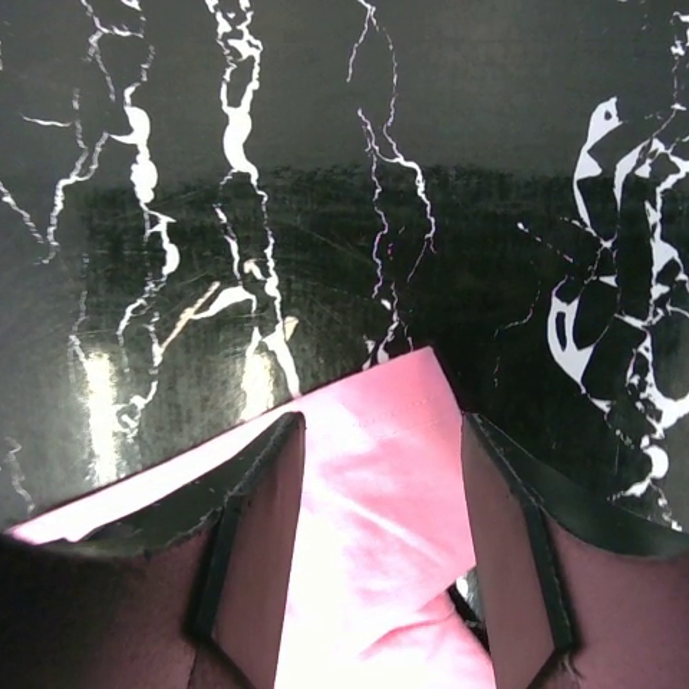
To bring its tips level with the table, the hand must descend 1.1 inches.
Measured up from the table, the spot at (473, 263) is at 0.0 inches.
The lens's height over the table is 6.6 inches.
